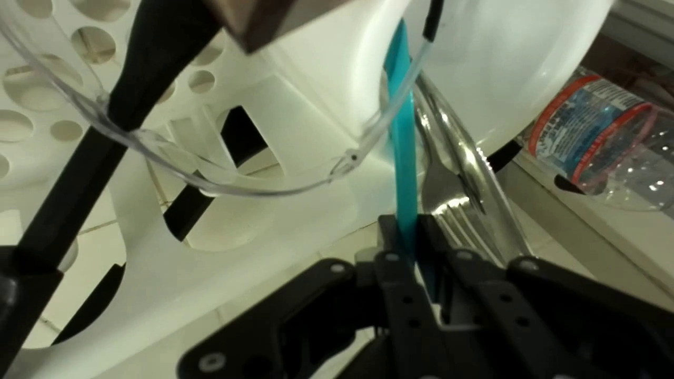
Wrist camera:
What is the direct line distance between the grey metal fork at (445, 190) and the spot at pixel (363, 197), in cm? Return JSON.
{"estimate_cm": 4.0}
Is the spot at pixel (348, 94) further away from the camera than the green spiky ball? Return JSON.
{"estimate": null}
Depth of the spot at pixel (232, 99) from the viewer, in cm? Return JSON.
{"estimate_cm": 21.7}
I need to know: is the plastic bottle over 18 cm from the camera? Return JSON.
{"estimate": true}
